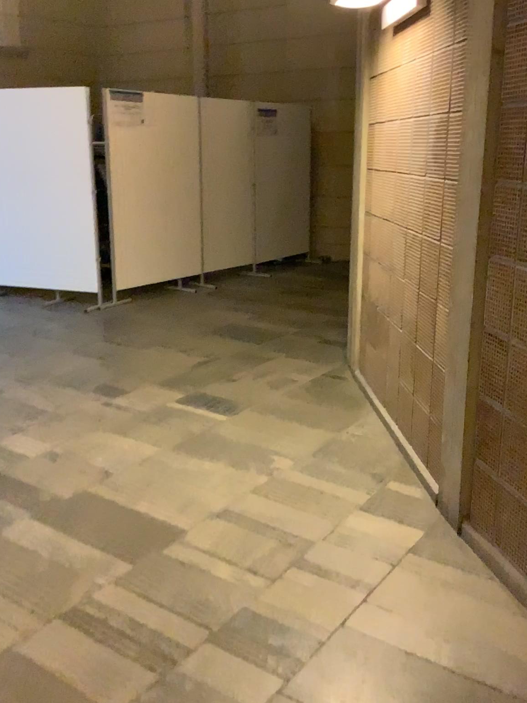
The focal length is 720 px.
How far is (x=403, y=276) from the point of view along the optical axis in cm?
340

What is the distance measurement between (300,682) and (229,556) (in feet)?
2.22

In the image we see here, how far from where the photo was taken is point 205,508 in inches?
119

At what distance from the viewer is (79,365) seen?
4.93 m

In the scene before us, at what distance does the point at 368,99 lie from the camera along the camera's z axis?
155 inches

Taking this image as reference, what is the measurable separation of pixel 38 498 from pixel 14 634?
0.89 meters

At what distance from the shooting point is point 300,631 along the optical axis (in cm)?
228

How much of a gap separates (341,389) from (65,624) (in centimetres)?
249

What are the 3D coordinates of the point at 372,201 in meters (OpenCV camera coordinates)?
(0.59, -0.82, 3.90)

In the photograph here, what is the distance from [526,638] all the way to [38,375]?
342cm

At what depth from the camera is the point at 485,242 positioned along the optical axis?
2.49 meters

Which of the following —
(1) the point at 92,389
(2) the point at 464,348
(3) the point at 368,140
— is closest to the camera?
(2) the point at 464,348

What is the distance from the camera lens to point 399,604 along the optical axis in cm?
240

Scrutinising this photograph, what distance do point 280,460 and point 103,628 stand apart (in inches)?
52.9

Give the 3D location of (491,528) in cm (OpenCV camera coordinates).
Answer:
(81, 63, 258)

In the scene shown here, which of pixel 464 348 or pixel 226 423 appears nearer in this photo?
pixel 464 348

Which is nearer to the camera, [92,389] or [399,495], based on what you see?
[399,495]

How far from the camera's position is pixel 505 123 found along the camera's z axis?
2298 mm

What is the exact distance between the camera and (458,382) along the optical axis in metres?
2.74

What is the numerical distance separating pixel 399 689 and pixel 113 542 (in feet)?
3.97

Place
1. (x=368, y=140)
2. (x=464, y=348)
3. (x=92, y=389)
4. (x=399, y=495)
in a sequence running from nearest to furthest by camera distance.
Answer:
(x=464, y=348)
(x=399, y=495)
(x=368, y=140)
(x=92, y=389)

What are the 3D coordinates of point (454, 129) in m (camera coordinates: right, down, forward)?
(0.70, -0.81, 2.62)

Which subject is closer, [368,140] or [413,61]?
[413,61]
